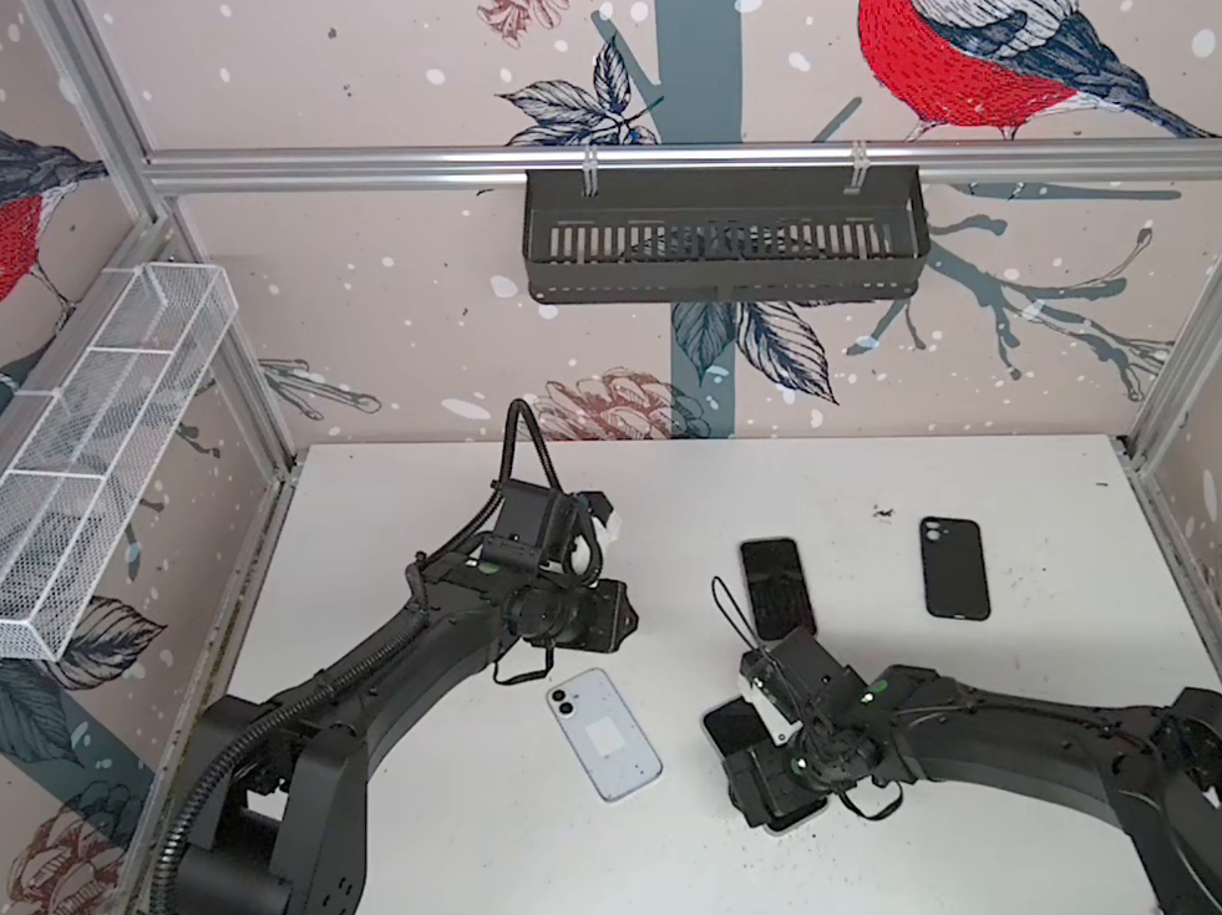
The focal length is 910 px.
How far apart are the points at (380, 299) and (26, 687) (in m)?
0.554
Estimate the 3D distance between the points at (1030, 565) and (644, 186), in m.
0.640
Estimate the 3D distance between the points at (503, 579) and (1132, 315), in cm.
86.9
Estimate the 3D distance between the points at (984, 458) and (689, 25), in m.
0.678
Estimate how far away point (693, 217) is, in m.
0.957
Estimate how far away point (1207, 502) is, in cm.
112.7
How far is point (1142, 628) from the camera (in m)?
1.068
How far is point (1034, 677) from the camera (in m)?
0.999
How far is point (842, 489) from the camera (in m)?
1.199
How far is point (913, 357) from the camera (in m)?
1.175
